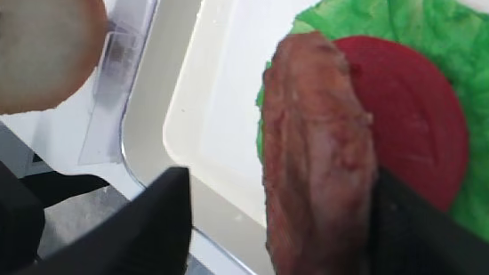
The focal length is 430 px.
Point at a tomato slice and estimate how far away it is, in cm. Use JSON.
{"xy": [412, 103], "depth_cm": 15.7}
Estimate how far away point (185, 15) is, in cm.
25.1
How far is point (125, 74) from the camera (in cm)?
28.1
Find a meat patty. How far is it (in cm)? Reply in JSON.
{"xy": [320, 161], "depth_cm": 9.8}
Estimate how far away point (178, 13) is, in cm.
24.8
